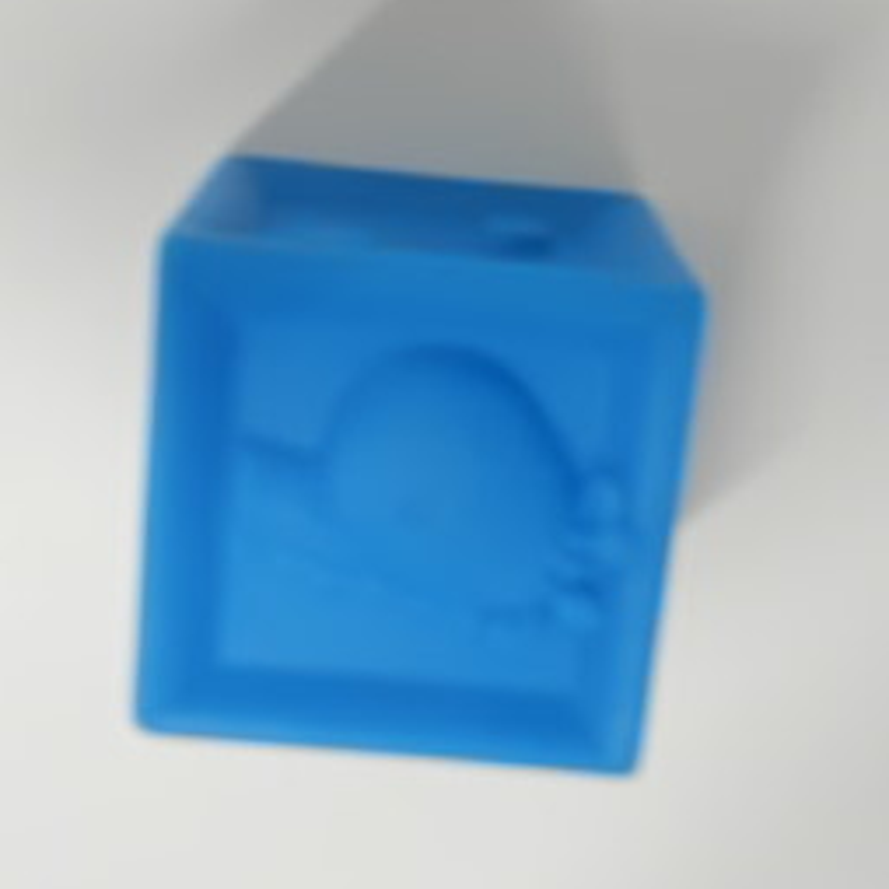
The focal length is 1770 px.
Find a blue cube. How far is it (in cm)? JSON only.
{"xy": [425, 379], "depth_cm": 17.1}
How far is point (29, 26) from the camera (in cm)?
21.3
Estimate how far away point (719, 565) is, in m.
0.23
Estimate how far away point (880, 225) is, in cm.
21.9
